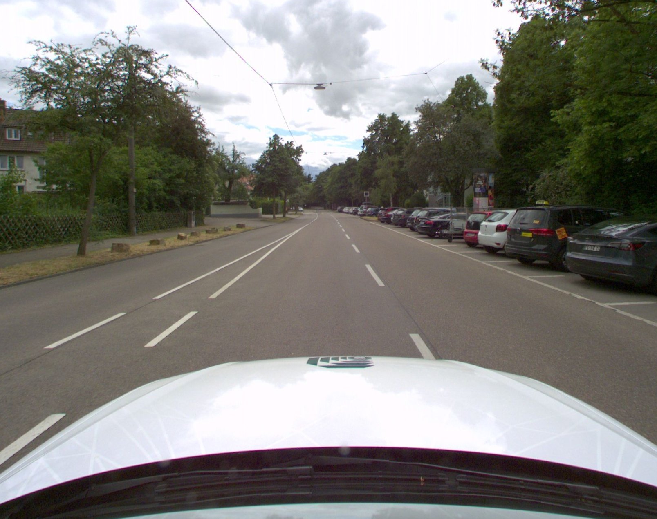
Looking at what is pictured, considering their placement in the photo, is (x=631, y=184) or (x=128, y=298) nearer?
(x=128, y=298)

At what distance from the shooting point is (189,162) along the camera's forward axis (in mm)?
26733

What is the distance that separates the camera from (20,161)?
36527 mm

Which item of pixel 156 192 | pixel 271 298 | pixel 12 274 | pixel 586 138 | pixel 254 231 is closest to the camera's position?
pixel 271 298

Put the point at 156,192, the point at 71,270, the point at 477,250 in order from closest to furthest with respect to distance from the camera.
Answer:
the point at 71,270
the point at 477,250
the point at 156,192

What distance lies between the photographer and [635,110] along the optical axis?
1686 centimetres

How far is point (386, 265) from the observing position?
10644 mm

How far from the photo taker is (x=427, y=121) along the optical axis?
29637mm

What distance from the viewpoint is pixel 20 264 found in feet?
34.7

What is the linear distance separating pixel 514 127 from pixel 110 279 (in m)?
30.4

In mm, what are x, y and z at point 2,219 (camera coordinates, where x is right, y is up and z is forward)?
(-10596, 1333, 13002)

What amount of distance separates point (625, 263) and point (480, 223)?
6511 mm

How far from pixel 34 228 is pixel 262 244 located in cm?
830

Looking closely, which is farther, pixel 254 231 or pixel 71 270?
pixel 254 231

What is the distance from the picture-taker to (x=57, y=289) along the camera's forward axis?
8.26 meters

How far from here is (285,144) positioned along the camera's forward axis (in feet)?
175

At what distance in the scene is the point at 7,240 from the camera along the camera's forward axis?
13.3 m

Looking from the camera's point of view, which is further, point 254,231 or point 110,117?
point 254,231

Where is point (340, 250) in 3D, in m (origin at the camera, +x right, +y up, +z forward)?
(0.44, 0.37, 14.52)

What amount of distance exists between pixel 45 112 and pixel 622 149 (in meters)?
22.3

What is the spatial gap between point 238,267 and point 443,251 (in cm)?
739

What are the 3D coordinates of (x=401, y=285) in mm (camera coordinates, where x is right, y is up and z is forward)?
(1440, -481, 7941)

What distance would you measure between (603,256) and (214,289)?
7.33 meters
